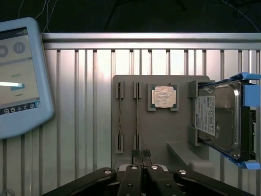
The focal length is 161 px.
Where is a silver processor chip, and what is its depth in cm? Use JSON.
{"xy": [164, 98], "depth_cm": 32.7}
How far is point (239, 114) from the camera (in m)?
0.20
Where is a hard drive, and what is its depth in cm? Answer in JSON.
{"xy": [218, 118], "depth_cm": 23.5}
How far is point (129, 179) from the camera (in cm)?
8.8
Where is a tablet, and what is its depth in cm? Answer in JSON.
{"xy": [20, 73], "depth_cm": 31.6}
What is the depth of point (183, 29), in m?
1.16
